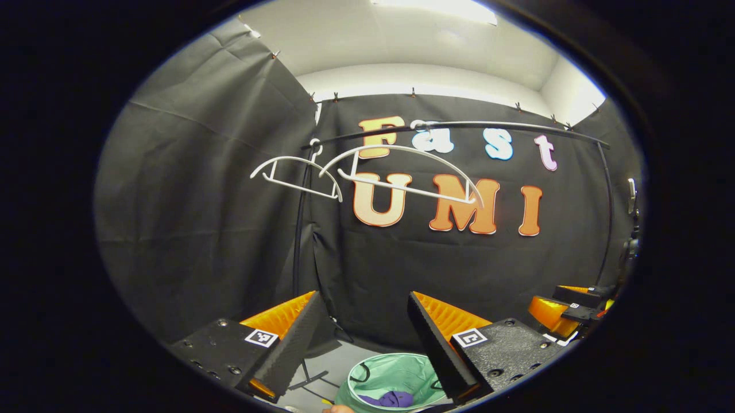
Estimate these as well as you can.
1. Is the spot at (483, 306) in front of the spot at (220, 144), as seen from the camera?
nope
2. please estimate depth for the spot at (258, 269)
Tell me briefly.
It's roughly 636mm from the lens.
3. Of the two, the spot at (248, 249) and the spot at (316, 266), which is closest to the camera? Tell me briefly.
That's the spot at (248, 249).
